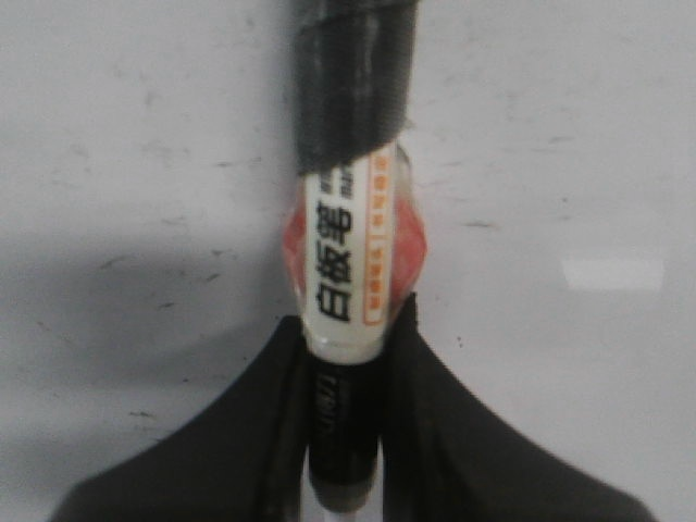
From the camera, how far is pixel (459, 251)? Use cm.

12.5 cm

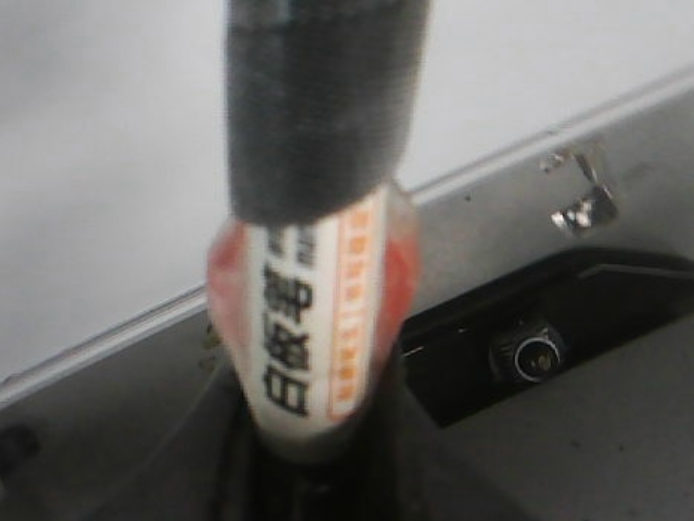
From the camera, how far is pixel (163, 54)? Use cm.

19.3 cm

